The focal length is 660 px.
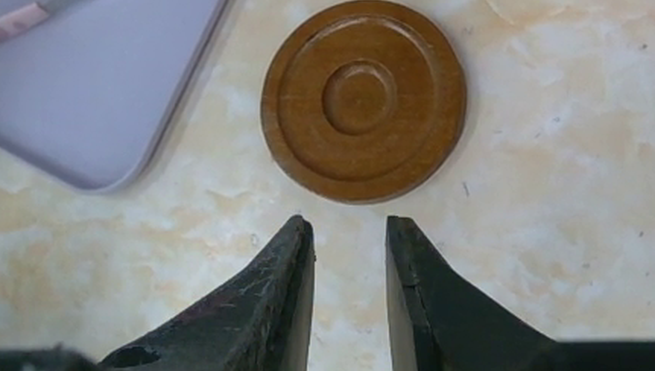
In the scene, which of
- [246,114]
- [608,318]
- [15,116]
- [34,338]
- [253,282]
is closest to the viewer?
[253,282]

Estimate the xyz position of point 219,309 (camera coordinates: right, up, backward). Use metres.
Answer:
(-0.015, -0.017, -0.094)

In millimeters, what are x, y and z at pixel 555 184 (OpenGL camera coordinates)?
(110, 1, -311)

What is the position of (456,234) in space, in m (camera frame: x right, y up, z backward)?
(0.064, -0.024, -0.324)

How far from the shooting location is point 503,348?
76 millimetres

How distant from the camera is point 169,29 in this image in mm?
396

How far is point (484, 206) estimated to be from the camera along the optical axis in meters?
0.321

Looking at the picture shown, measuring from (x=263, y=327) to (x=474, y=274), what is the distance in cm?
24.3

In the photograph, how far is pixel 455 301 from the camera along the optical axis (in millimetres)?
94

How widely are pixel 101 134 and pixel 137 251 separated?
76 mm

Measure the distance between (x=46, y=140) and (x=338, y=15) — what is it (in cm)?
19.9

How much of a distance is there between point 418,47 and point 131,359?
28.2cm

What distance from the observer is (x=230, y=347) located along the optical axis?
78 mm

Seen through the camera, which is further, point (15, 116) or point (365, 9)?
point (15, 116)

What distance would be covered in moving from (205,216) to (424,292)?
28.5 cm

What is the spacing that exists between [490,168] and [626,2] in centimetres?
10.7

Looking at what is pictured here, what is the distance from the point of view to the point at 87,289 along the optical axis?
1.278 ft

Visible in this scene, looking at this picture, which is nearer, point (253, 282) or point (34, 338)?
point (253, 282)

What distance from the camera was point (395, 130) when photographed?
1.094 feet

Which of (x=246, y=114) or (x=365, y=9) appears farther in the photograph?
(x=246, y=114)

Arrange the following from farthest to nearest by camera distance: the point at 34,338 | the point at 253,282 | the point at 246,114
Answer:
the point at 34,338 → the point at 246,114 → the point at 253,282

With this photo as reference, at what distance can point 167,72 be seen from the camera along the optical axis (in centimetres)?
39.2

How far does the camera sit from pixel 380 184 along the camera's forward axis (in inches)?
13.08
